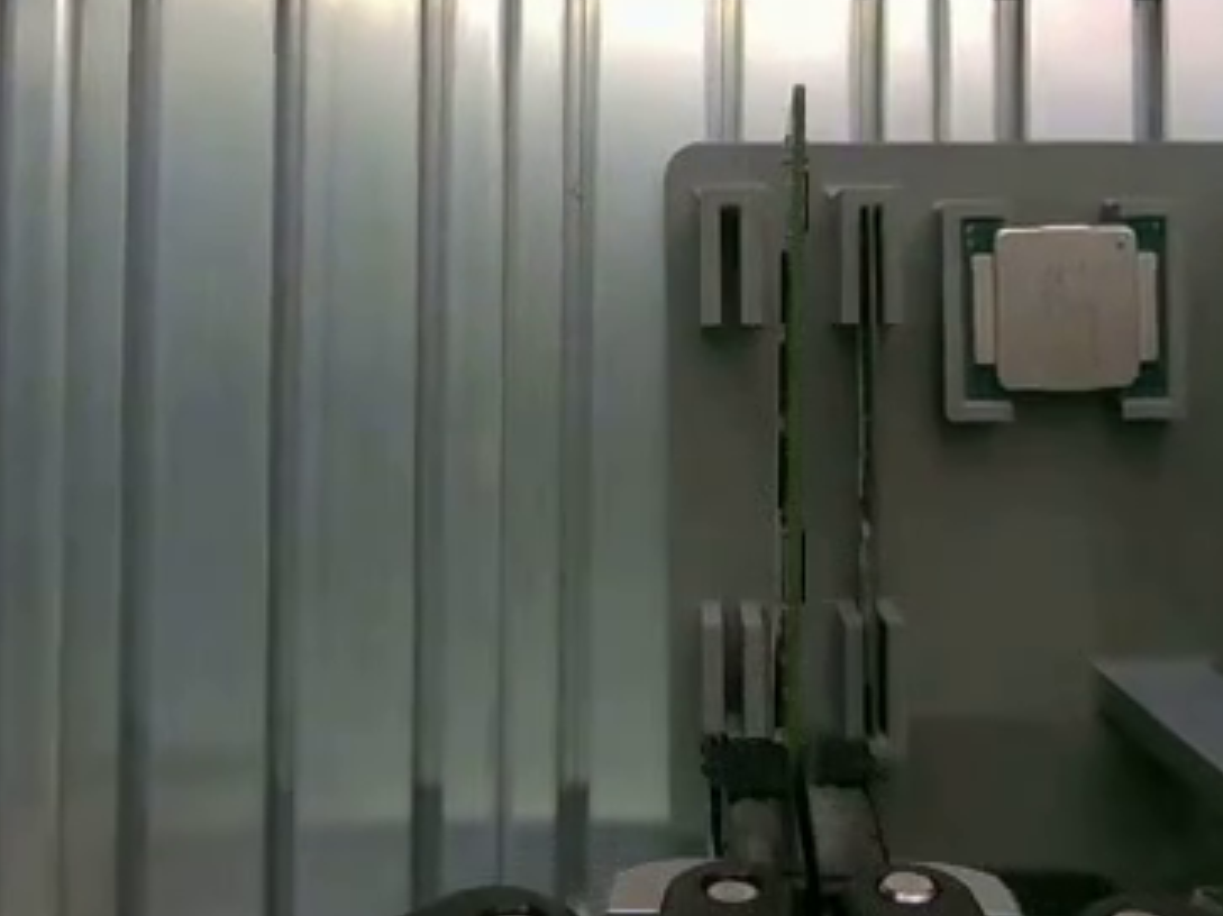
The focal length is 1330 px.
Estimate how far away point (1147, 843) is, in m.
0.36
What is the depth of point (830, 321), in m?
0.36
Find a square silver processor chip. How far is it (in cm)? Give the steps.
Location: (1069, 301)
Edge pixels: (1068, 227), (1068, 392)
Apparent span = 392 - 227 = 165 px
True span: about 4.3 cm
Distance from the camera = focal length * true span / apparent span = 1330 * 4.3 / 165 = 34.7 cm
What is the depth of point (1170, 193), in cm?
36.5
